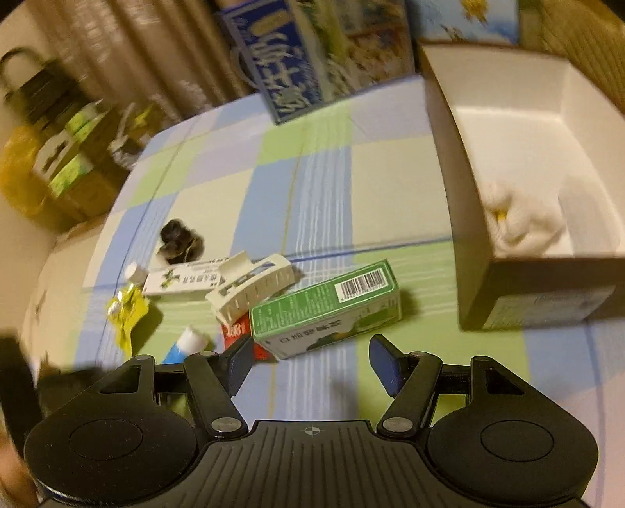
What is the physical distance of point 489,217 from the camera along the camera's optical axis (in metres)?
0.223

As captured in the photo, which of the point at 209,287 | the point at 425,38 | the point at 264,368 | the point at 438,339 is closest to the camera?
the point at 438,339

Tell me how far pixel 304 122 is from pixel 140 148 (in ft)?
3.119

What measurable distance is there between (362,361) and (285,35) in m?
0.438

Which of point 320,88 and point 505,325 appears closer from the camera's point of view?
point 505,325

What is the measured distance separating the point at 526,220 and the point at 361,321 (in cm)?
16.8

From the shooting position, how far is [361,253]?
11.39 inches

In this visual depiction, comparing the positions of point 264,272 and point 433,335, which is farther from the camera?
point 264,272

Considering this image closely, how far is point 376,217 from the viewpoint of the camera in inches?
12.03

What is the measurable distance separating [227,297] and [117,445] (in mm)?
216

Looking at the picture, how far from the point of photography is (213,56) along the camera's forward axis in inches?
44.46

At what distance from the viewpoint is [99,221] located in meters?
1.093

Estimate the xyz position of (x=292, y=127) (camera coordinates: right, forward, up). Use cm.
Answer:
(-3.1, 44.1, 23.4)

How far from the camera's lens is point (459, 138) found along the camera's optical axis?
0.170 meters

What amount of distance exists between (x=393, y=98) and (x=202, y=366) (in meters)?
0.485

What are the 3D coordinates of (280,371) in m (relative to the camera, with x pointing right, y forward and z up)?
(-0.028, 0.253, -0.091)

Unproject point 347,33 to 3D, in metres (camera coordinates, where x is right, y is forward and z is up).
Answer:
(0.055, 0.344, 0.369)

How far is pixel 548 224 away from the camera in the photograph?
19.7cm

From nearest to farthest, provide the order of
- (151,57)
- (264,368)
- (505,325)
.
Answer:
(505,325) < (264,368) < (151,57)

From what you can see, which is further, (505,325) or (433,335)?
(433,335)

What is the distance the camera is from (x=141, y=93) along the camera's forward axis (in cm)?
127.5

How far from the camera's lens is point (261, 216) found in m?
0.357

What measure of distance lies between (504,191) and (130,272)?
42.3 centimetres
